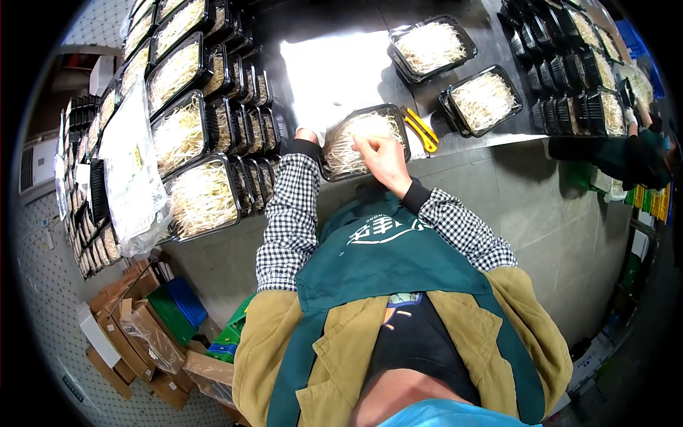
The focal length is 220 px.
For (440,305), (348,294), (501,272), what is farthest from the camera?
(501,272)

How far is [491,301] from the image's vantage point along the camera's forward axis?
19.8 cm

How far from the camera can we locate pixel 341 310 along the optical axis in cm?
22.2

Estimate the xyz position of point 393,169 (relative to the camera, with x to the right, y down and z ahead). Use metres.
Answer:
(0.066, -0.076, 0.347)

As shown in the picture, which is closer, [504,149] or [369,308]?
[369,308]

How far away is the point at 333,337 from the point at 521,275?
10.88 inches

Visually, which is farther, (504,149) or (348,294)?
(504,149)

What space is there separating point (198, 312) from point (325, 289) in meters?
2.389

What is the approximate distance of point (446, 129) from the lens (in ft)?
1.713

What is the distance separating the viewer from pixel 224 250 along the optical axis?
5.067ft

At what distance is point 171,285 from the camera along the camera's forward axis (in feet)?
5.719

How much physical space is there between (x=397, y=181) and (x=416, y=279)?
0.575ft

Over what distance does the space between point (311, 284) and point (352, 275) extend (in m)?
0.058

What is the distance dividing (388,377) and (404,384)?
0.016 meters

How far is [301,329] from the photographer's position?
20.9 centimetres

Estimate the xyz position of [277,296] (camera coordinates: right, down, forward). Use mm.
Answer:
(-101, 106, 267)

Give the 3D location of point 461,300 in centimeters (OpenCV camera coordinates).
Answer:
(10.8, 8.3, 19.0)

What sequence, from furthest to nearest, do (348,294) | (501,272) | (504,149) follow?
(504,149), (501,272), (348,294)

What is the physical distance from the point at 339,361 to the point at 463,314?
119 millimetres

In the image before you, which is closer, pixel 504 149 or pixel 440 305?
pixel 440 305

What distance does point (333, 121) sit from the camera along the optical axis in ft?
1.210

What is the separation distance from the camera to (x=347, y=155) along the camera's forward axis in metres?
0.432

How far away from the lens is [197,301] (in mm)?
1780
